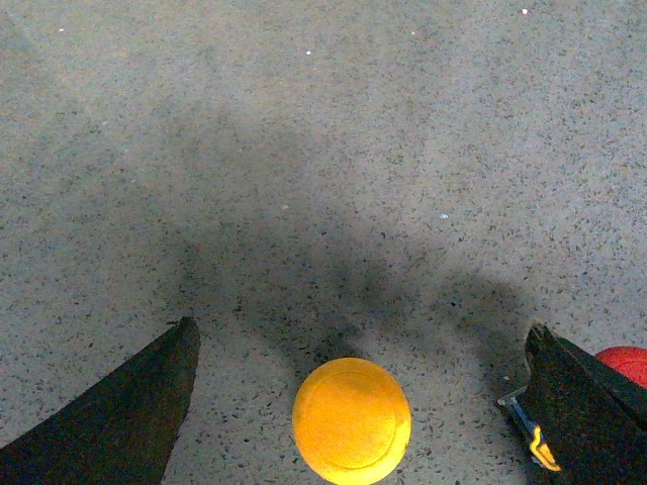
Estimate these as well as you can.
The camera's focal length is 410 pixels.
depth reading for the yellow button - 125 mm
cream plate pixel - cream plate not visible
